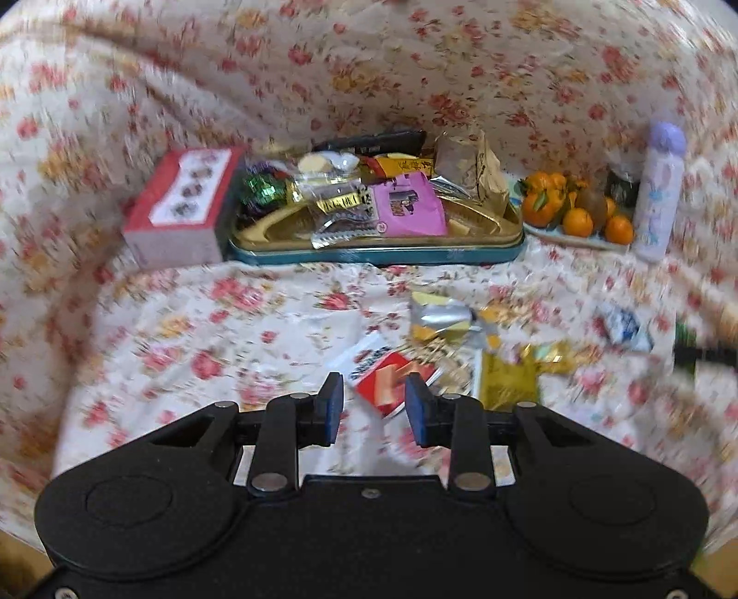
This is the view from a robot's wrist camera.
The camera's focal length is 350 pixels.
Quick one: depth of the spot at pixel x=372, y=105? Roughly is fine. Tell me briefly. Its depth is about 0.38m.
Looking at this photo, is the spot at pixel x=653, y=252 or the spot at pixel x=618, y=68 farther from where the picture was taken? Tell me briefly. The spot at pixel x=653, y=252 sits farther back.
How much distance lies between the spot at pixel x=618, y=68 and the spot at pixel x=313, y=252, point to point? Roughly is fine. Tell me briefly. It comes to 0.43m.
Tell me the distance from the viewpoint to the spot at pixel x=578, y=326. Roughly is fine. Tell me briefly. Maybe 0.29m.
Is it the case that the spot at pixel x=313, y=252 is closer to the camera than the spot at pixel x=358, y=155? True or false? True
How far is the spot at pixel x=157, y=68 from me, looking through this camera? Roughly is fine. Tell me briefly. Looks like 0.27m.
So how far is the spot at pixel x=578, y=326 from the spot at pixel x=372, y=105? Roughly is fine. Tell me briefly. About 0.34m.
